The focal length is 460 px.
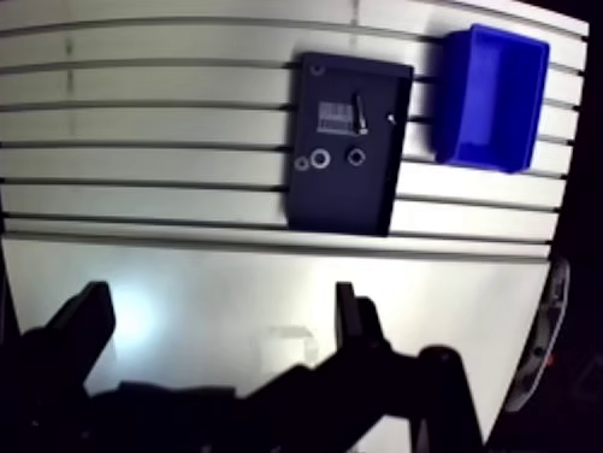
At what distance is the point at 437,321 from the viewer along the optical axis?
0.629 meters

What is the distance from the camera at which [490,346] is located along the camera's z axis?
0.652 meters

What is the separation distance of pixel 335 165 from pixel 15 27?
45.4 cm

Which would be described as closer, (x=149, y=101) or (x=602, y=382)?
(x=149, y=101)

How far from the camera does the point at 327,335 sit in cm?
62.6

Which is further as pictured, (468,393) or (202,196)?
(202,196)

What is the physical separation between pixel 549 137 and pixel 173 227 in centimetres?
51.8

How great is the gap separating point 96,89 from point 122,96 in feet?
0.116

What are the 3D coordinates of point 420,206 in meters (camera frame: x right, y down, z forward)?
(0.153, -0.026, 0.582)

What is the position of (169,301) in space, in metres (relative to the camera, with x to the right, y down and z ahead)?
(-0.177, 0.100, 0.596)

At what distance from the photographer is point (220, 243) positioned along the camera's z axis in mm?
583

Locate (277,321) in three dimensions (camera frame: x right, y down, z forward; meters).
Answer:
(-0.032, 0.127, 0.614)

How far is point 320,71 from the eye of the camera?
1.667 ft

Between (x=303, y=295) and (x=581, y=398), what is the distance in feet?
7.429

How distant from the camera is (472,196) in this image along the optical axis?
1.905 feet

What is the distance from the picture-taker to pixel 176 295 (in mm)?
592

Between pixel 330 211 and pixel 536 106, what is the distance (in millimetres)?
283

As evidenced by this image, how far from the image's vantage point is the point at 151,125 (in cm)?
52.7

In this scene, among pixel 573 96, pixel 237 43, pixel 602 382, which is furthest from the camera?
pixel 602 382

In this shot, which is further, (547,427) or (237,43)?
(547,427)

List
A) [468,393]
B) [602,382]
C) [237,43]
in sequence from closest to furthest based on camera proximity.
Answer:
[468,393], [237,43], [602,382]

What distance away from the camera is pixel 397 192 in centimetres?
57.4

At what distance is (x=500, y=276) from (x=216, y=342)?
41.2 centimetres
